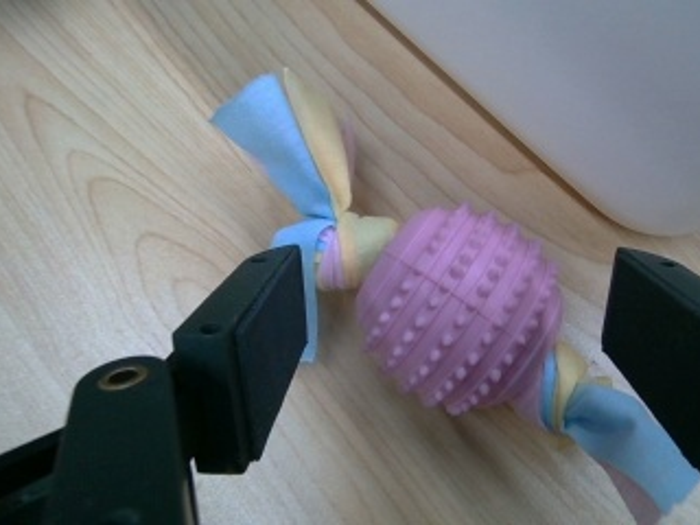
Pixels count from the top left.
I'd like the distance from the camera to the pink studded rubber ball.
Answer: Roughly 0.111 meters.
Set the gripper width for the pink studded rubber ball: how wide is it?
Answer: Roughly 0.050 meters.
